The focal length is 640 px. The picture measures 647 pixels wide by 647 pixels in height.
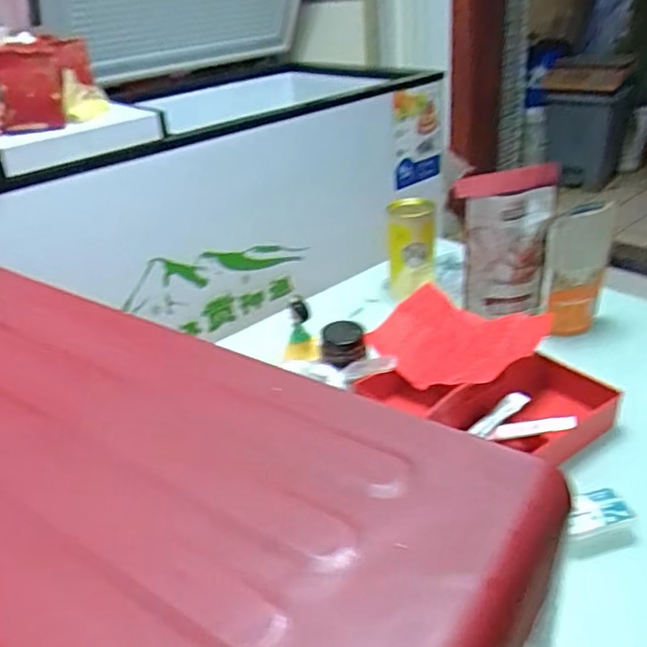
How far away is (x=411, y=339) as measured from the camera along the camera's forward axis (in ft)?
3.10

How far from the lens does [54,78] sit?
1299 mm

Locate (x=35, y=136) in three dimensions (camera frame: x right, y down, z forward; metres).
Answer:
(-0.577, -0.376, 1.277)

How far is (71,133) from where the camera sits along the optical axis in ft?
4.28

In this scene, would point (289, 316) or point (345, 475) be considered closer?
point (345, 475)

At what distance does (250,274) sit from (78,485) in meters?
1.38

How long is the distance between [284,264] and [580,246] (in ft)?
3.17

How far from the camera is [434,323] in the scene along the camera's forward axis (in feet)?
3.16

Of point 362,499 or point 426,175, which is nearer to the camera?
point 362,499

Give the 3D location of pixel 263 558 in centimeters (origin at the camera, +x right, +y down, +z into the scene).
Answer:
(-2.6, 10.3, 27.9)

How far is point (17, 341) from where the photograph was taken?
46.9 cm

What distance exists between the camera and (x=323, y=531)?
0.950 feet

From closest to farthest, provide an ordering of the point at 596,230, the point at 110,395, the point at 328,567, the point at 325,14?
the point at 328,567 → the point at 110,395 → the point at 596,230 → the point at 325,14

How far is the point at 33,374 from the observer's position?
1.394 feet

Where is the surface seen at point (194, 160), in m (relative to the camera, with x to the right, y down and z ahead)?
(-0.317, -0.402, 1.568)

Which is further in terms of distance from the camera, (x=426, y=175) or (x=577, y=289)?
(x=426, y=175)

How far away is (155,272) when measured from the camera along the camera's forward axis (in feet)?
5.12

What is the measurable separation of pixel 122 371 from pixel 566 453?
0.58 metres

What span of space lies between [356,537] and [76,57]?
52.79 inches

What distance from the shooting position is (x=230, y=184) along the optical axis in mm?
1709

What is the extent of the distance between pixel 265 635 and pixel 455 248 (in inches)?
44.87

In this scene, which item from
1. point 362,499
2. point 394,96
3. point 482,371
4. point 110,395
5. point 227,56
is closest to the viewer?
point 362,499

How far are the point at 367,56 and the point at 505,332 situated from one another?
214.9cm
